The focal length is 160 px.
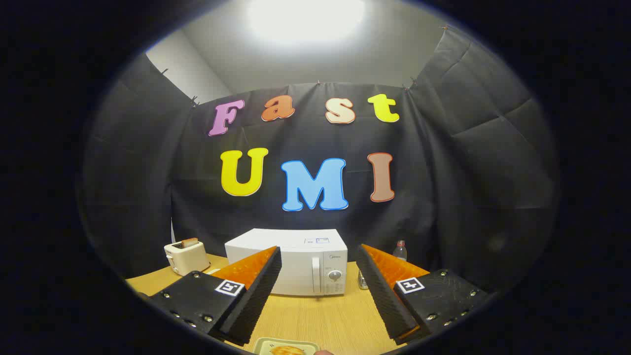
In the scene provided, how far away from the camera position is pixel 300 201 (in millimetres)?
819

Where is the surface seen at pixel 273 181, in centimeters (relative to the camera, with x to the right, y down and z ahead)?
(-24.8, -1.4, 84.2)

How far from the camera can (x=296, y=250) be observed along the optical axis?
1.396ft

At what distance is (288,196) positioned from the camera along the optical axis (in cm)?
82.4

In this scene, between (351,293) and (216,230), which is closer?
(351,293)

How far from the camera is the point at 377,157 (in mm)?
829

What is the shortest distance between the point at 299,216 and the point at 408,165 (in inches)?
26.48

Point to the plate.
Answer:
(265, 346)

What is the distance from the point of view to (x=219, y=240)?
77.1cm

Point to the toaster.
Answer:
(186, 256)

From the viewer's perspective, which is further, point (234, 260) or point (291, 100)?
point (291, 100)

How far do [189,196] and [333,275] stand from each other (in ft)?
3.265

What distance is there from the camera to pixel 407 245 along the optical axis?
28.69 inches

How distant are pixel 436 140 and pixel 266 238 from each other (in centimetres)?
101.6

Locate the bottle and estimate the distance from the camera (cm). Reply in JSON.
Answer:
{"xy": [400, 251], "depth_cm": 47.6}

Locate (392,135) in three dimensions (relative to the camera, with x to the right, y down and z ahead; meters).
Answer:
(0.429, -0.326, 0.848)

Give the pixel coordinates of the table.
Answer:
[315, 320]

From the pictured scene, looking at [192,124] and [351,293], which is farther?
[192,124]

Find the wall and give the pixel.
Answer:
(468,162)

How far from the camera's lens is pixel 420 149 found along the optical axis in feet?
2.589

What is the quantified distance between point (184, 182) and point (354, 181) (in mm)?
1090

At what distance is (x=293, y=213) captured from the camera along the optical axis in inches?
32.08

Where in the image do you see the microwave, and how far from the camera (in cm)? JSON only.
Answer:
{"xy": [296, 266], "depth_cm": 41.7}
